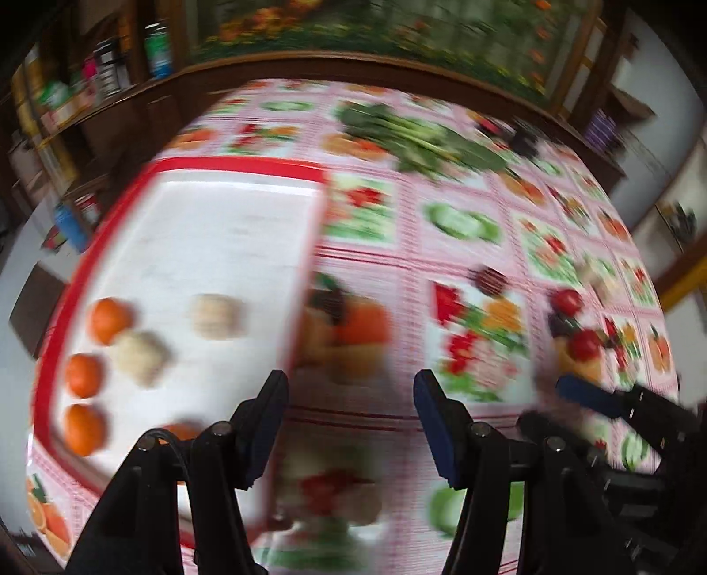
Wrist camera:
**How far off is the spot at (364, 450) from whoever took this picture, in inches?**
5.7 inches

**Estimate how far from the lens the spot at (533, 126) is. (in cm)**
32.9 centimeters

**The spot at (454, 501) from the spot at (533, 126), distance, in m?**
0.559 meters

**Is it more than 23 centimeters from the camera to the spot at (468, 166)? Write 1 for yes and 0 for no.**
1

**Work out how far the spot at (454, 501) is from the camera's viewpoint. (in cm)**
13.1 centimeters

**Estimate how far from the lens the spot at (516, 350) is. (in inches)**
7.3 inches

